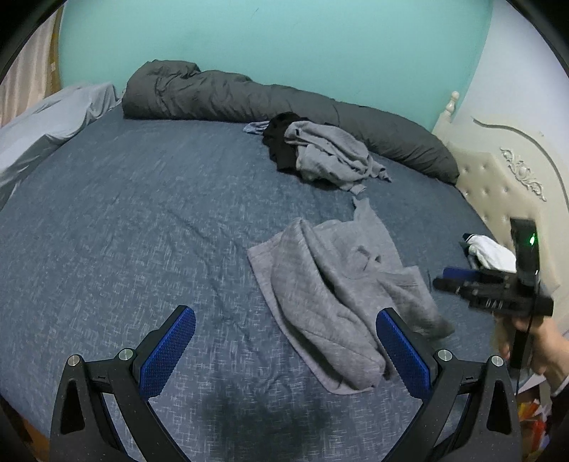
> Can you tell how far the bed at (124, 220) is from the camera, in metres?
0.362 m.
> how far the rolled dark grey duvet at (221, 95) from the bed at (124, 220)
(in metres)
0.617 m.
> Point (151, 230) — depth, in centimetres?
36.9 cm.
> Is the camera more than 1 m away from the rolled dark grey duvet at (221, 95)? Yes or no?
No.
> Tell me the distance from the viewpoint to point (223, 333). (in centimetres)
29.7 cm.
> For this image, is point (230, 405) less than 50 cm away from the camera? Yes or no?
Yes.
